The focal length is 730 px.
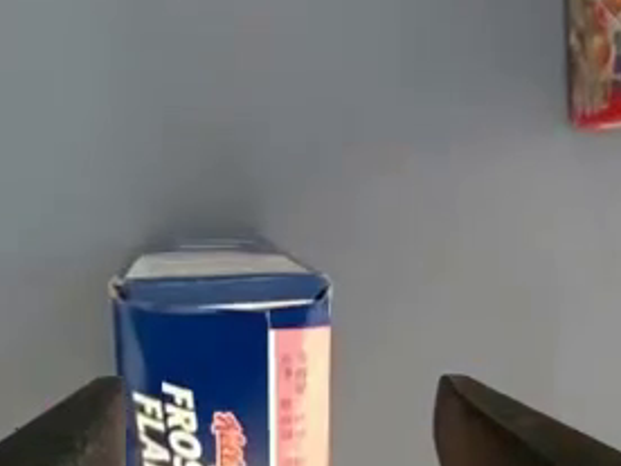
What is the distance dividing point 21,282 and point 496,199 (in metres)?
0.171

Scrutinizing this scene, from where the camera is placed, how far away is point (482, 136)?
0.887ft

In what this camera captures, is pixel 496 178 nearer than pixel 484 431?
No

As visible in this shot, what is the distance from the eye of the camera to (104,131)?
24.8 cm

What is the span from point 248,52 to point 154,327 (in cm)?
14.4

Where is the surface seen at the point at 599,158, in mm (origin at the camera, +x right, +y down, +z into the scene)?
(103, -26, 278)

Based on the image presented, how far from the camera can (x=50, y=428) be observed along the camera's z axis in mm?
82

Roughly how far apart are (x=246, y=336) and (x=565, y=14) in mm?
194

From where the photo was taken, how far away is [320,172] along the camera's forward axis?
26.1 centimetres

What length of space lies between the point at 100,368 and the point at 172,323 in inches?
5.12

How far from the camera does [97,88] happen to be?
0.247 meters

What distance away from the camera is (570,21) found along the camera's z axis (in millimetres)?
267

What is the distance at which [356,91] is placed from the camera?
262mm

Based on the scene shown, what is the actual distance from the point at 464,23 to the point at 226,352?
17.5 centimetres

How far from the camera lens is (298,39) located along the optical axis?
258mm

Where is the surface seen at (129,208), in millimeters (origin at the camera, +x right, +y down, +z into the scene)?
(-63, -9, 251)

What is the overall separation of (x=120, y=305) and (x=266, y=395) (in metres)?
0.033

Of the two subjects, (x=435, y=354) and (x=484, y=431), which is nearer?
(x=484, y=431)

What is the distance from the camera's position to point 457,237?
0.889 feet

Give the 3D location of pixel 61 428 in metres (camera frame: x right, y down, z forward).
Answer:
(-0.029, 0.023, 0.082)
